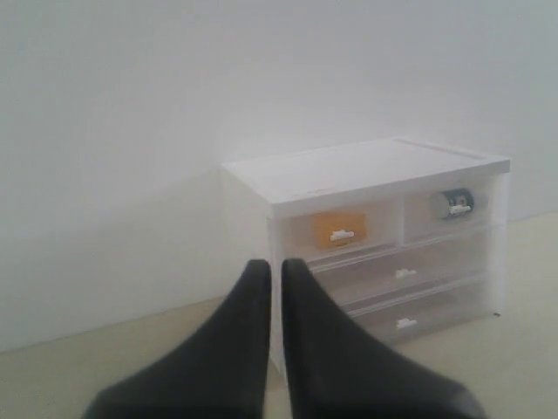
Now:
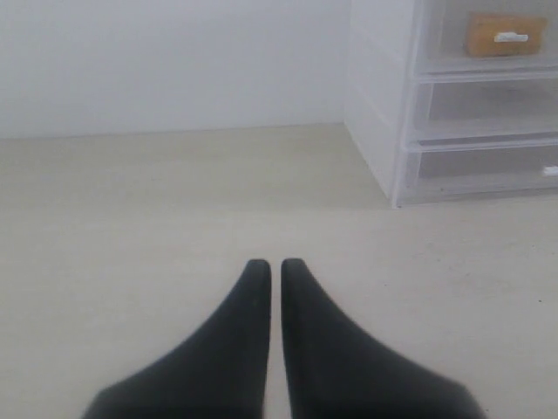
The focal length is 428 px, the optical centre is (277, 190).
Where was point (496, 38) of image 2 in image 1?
[332, 237]
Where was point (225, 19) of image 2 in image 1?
[113, 226]
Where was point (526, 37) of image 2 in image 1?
[352, 233]
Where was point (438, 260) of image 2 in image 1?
out of view
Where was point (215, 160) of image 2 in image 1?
[114, 361]
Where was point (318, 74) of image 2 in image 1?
[206, 256]
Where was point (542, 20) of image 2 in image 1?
[362, 217]
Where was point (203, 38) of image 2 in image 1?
[93, 244]
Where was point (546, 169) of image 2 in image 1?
[398, 323]
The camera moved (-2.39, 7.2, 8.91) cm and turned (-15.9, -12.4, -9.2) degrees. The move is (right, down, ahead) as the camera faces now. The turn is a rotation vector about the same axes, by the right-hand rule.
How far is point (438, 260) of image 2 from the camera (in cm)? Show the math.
Same point in image 1: out of view, so can't triangulate
Depth by eye ≈ 40.9 cm
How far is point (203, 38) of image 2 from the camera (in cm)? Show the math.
Same point in image 1: (93, 244)
Lens distortion: small
With the camera's turn undone = (93, 244) rotated by (15.9, 12.4, 9.2) degrees = (197, 103)
Parallax in y = 103 − 38 = 65 px
Pixels from centre = 103 − 190 = -87 px
Depth = (focal length × move down − pixels from centre × move ahead) ÷ parallax = (428 × 7.2 − (-87) × 8.91) ÷ 65 = (3081.6 − (-775.17)) ÷ 65 = 3856.77 ÷ 65 = 59.3 cm
